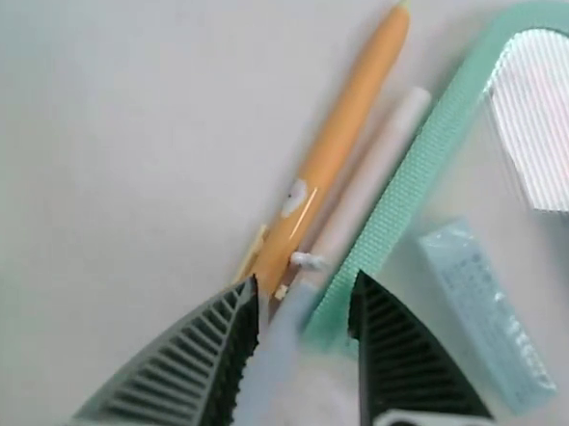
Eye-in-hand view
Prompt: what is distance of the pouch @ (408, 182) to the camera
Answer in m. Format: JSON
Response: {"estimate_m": 0.145}

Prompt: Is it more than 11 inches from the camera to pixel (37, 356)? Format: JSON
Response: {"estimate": false}

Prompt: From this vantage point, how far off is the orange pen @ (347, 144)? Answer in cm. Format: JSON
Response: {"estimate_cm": 14.8}

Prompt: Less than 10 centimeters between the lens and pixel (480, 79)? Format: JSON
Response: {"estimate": false}

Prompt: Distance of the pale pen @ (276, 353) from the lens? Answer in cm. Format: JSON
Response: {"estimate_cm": 14.5}

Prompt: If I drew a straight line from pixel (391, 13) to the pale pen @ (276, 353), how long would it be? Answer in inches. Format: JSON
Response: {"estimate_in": 4.8}

